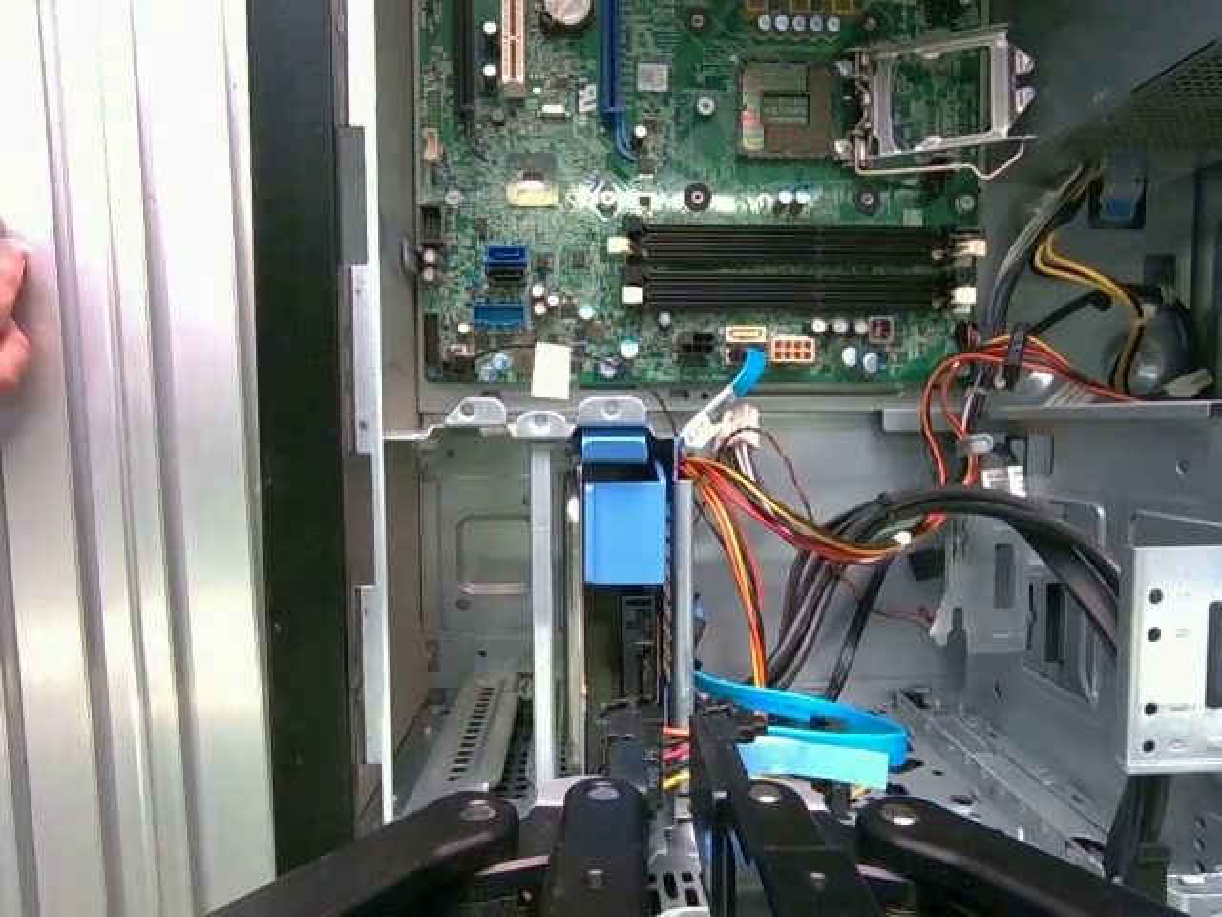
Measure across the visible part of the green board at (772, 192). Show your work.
Actual size ≈ 24.3 cm
Opposite edges: (421, 192), (976, 192)
Size in the image = 976 − 421 = 555 px
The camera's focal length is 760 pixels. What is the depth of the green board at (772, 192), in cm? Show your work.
Distance = focal length × actual size / size in the image = 760 × 24.3 / 555 = 33.3 cm
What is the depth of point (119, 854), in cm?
35.1
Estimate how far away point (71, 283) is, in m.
0.34
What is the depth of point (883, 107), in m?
0.32
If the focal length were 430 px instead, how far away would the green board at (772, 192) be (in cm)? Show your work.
Distance = focal length × actual size / size in the image = 430 × 24.3 / 555 = 18.8 cm
